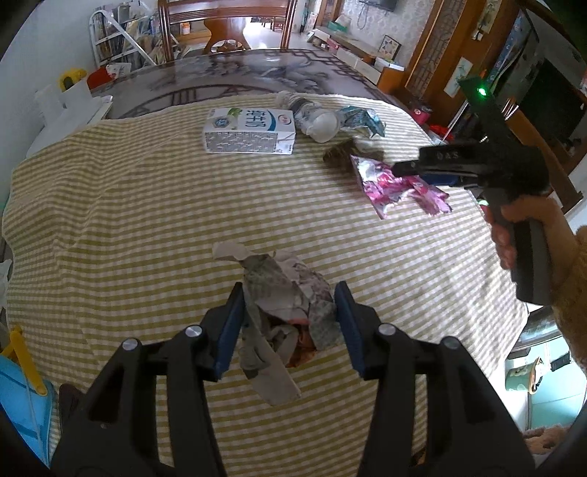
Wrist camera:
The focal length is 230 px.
What's the range from the camera to the point at (316, 235), in inches? Answer in JSON. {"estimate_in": 8.9}
Give a pixel on a paper wad, and its distance along the optical axis in inches. Answer in JSON. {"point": [286, 304], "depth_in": 4.1}
How far does the point at (397, 127) sit from the point at (429, 303), in inches? Answer in JSON. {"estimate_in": 12.6}
